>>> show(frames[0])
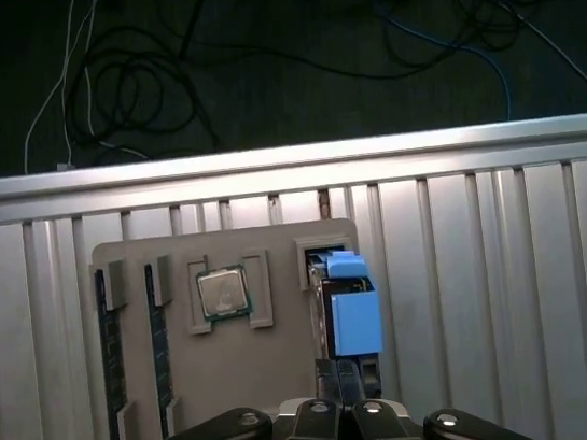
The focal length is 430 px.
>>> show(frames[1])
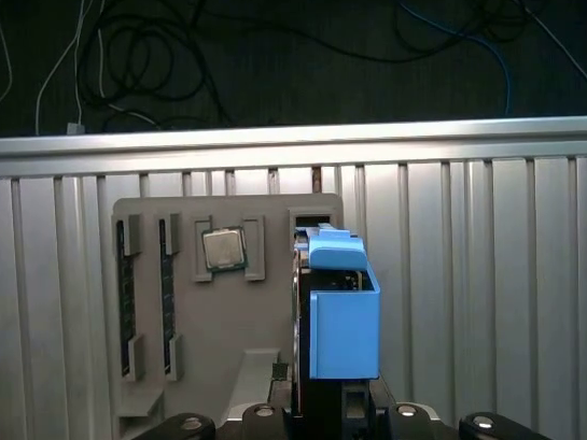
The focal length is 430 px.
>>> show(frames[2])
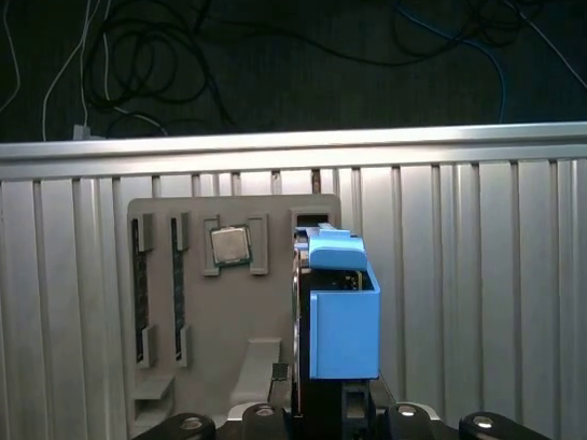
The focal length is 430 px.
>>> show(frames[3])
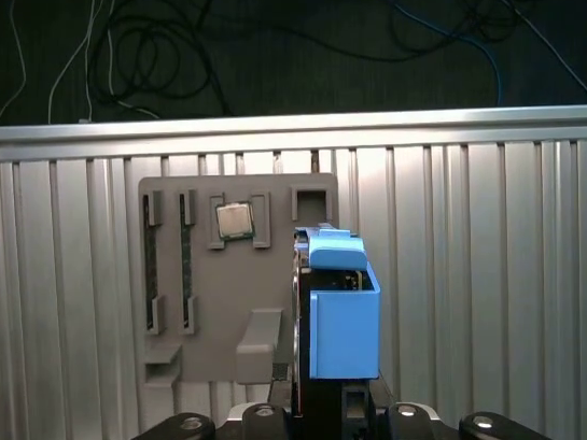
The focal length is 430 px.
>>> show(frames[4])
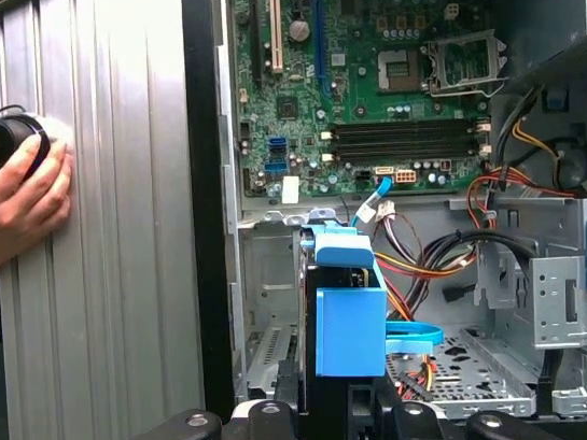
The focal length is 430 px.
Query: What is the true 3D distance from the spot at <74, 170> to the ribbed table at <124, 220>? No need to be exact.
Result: 74mm
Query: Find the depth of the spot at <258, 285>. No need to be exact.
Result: 444mm
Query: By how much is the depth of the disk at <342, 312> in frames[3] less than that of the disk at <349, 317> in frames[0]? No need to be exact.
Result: 65mm
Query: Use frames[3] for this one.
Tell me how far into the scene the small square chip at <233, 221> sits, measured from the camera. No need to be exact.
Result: 436mm
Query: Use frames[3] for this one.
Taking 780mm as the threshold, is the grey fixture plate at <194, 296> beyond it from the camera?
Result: no
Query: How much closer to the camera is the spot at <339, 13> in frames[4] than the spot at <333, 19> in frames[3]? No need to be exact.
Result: 847mm
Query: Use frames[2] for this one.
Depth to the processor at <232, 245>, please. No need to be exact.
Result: 408mm
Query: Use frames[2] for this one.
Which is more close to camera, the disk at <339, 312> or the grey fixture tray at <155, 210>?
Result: the disk
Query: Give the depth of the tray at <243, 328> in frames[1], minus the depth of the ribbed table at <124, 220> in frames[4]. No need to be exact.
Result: -64mm
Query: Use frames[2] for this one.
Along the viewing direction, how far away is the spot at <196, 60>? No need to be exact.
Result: 1246mm
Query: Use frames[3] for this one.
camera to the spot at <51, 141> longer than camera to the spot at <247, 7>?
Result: no
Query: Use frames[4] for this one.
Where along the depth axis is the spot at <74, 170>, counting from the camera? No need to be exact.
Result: 454mm
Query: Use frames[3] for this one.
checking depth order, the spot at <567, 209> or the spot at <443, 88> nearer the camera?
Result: the spot at <567, 209>
